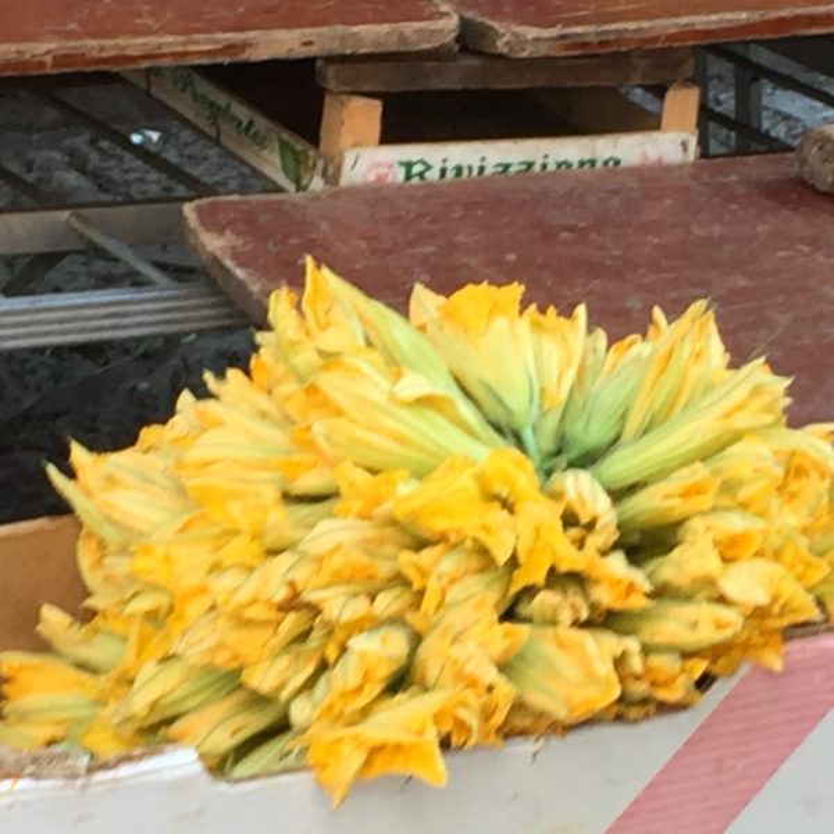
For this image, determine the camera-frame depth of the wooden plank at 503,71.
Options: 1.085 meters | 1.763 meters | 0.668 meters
1.763 meters

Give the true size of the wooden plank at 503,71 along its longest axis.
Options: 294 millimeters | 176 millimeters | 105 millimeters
294 millimeters

